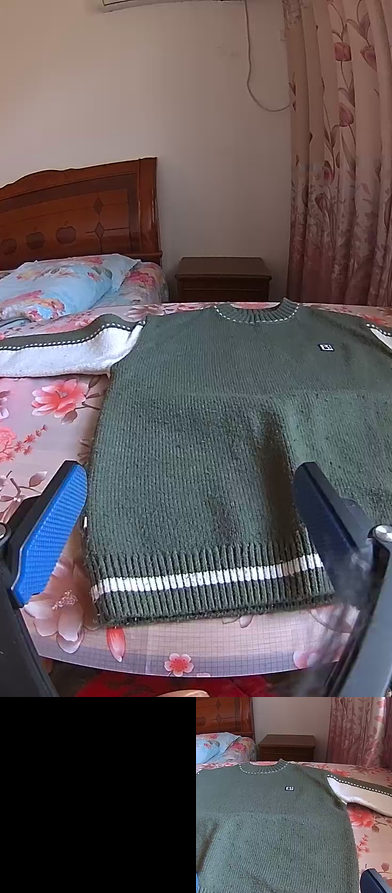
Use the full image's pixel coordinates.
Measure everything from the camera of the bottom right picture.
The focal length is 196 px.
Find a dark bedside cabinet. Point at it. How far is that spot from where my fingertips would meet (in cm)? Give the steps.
Where the fingertips would meet: pixel (280, 865), depth: about 12.9 cm
Dark bedside cabinet: pixel (286, 747), depth: about 157.7 cm
Forward = object depth - fingertip depth = 157.7 - 12.9 = 144.8 cm
Right of the fingertips: about 6.6 cm
Down from the fingertips: about -57.6 cm
Straight-line distance = sqrt(forward^2 + right^2 + down^2) = sqrt(144.8^2 + 6.6^2 + (-57.6)^2) = 156.0 cm
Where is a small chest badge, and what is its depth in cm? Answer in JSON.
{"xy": [289, 788], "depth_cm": 47.8}
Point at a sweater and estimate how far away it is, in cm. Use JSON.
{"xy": [254, 841], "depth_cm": 33.1}
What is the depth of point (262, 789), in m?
0.483
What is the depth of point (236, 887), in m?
0.258
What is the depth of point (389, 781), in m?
0.538
